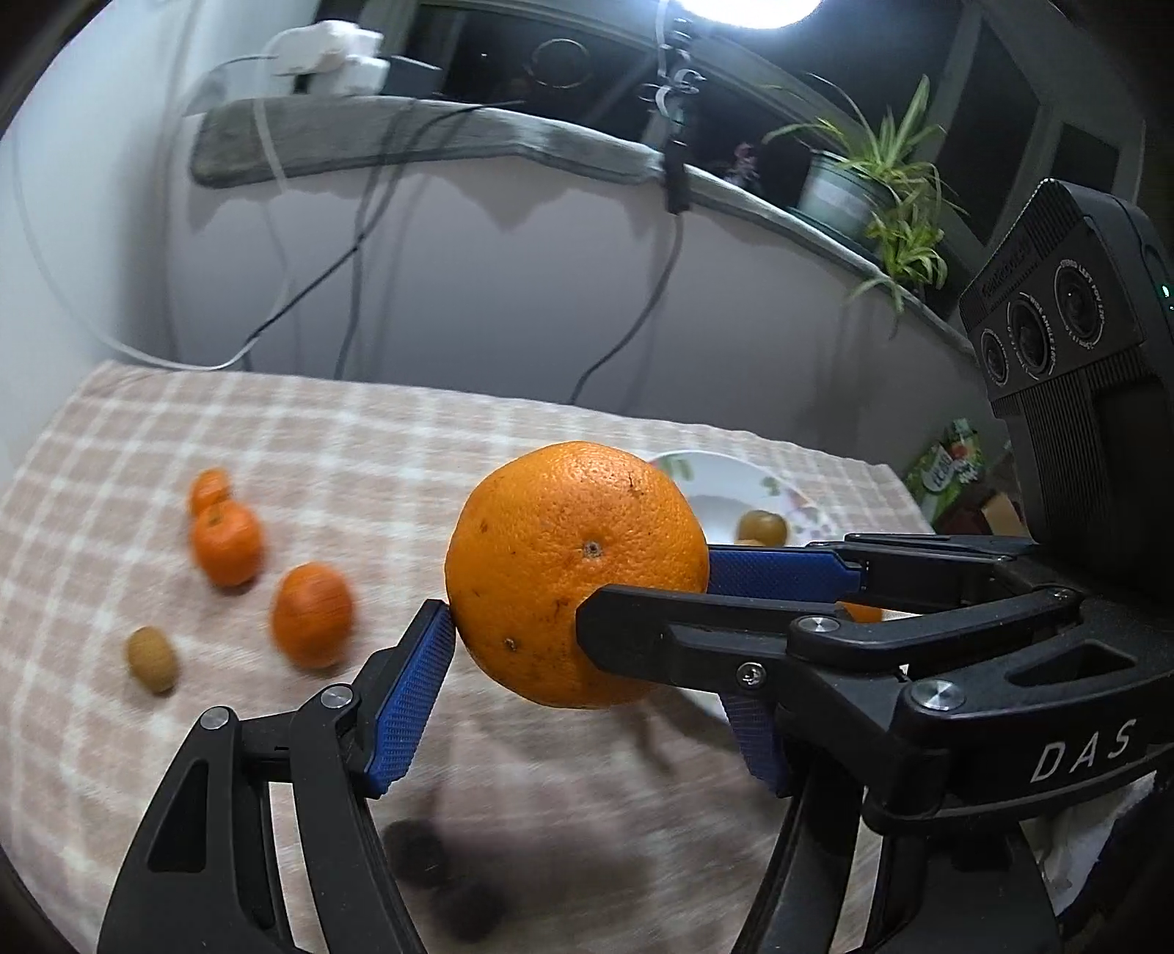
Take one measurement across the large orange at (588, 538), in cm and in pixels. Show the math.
Real span ~ 6.6 cm
Endpoints: (507, 687), (634, 457)
Span in the image = sqrt((634 - 507)**2 + (687 - 457)**2) = 263 px
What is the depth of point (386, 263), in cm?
35.1
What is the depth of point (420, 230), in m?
0.335
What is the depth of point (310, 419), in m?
0.234
